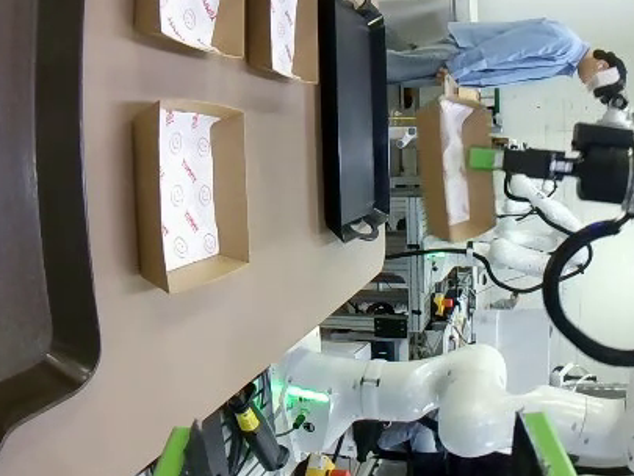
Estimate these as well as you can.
[INFO] the spot at pixel x=540, y=157–the spot at pixel x=205, y=110 distance (millimeters): 340
[INFO] the spot at pixel x=390, y=334 distance from lens (millimeters): 2595
[INFO] point-to-point distance the spot at pixel x=28, y=179–the spot at pixel x=481, y=354 (millimeters): 802
[INFO] lens-to-spot at pixel x=597, y=160 distance (millimeters): 539
